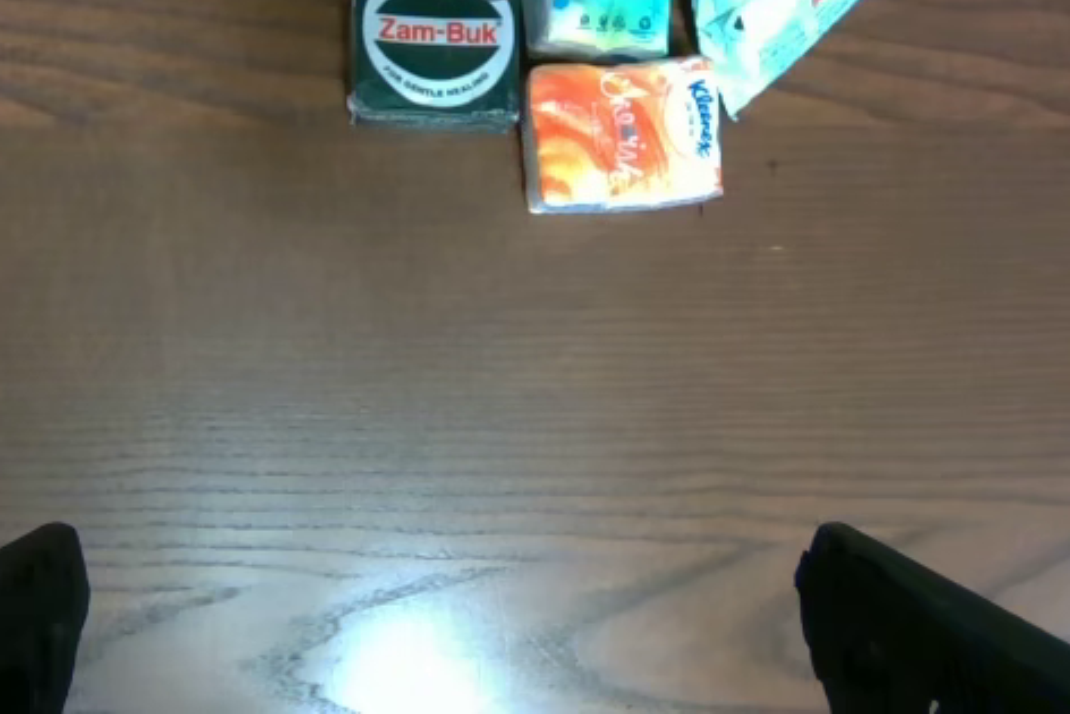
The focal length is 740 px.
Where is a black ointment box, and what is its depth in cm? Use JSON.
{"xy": [436, 10], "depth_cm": 26.9}
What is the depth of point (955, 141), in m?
0.324
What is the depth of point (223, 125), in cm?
28.4
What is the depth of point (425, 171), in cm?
29.5
